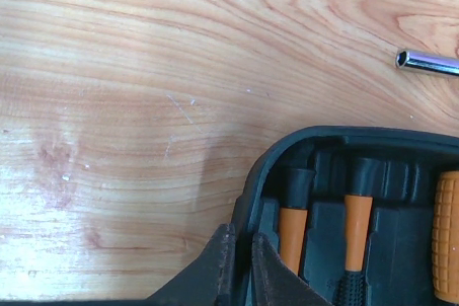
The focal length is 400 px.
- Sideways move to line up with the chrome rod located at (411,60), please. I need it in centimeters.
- right 7.9 centimeters
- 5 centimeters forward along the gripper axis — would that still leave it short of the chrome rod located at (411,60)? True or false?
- true
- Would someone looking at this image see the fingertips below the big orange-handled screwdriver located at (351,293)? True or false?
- false
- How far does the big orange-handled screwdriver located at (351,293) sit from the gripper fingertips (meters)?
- 0.054 meters
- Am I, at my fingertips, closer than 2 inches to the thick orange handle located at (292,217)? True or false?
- true
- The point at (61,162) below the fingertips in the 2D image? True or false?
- false
